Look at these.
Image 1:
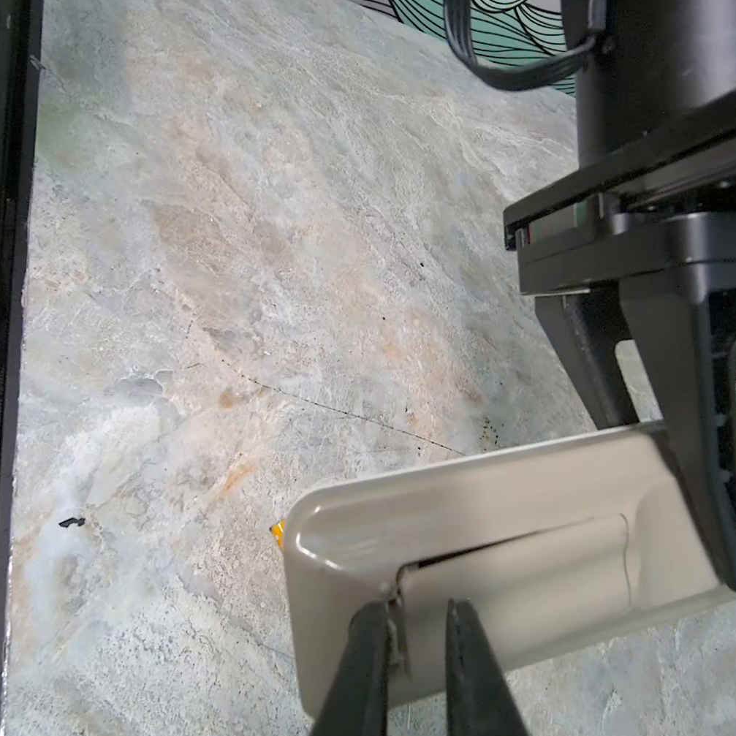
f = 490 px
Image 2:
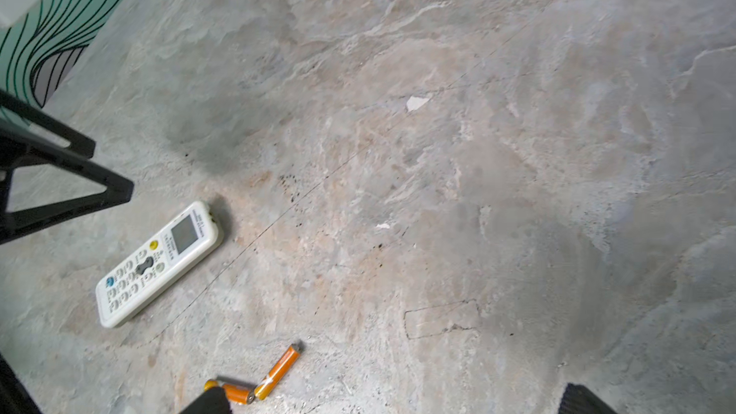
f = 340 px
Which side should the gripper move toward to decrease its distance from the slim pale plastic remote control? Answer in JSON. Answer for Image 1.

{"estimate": "right"}

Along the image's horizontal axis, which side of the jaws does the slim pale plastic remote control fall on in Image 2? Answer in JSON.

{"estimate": "left"}

